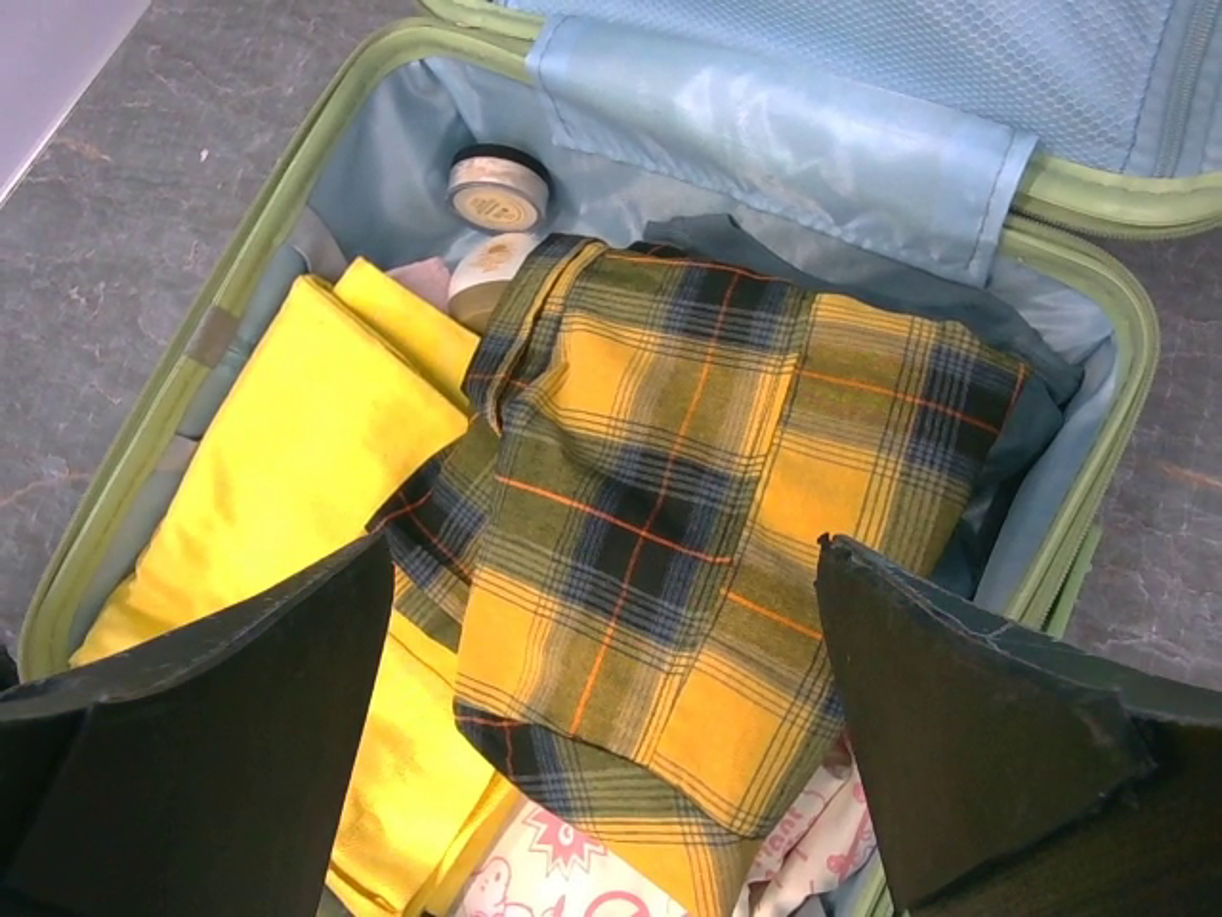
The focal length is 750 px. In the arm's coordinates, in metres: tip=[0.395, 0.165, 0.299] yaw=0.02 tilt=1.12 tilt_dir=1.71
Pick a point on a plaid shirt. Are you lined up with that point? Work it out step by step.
Plaid shirt: at (667, 535)
Spot straight below the gripper: (688, 584)
Gap right in the picture ≈ -0.009 m
Gap up in the picture ≈ 0.019 m
Picture right, in the arm's axes = (cos(yaw), sin(yaw)) = (cos(0.02), sin(0.02)) = (1.000, 0.020)
Picture up, in the arm's axes = (-sin(yaw), cos(yaw)) = (-0.020, 1.000)
Move = gap right × picture right + gap up × picture up = -0.009 × (1.000, 0.020) + 0.019 × (-0.020, 1.000) = (-0.009, 0.019) m
New position = tip + move = (0.395, 0.165) + (-0.009, 0.019) = (0.386, 0.184) m
Distance to move = √((-0.009)² + 0.019²) = 0.021 m
Lined up (within 0.02 m)? 0.021 ≥ 0.02, so no
